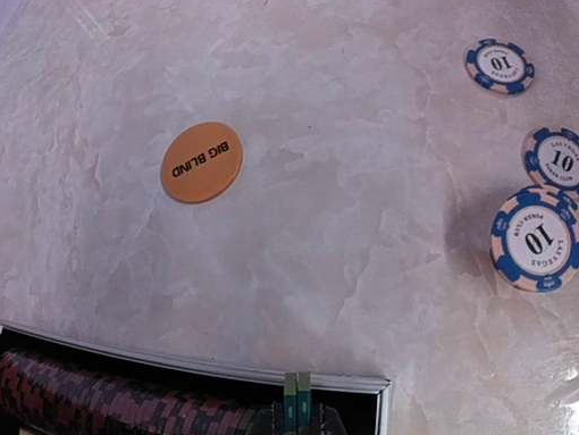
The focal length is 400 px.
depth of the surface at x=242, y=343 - 17.6 centimetres.
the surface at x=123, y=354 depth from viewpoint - 15.3 centimetres.
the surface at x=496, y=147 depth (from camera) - 17.8 centimetres.
